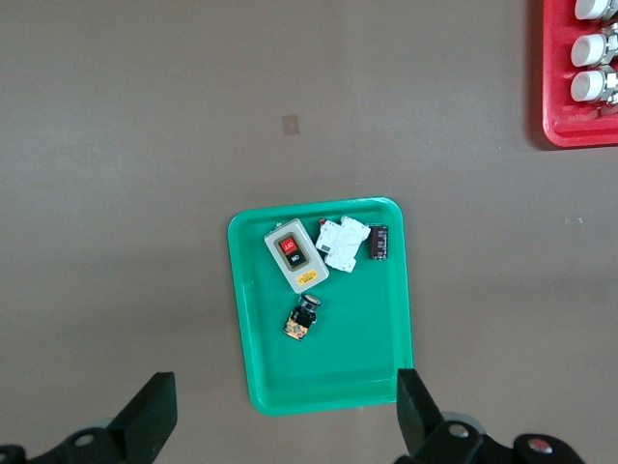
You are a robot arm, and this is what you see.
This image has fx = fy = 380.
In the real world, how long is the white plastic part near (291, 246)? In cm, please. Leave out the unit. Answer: 10
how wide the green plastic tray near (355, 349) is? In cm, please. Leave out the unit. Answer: 27
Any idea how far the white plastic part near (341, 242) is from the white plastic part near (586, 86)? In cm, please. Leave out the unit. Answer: 42
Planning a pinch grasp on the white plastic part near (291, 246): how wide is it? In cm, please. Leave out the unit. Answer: 6
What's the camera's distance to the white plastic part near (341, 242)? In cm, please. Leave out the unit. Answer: 56
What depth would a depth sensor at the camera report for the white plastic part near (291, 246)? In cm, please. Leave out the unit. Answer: 54
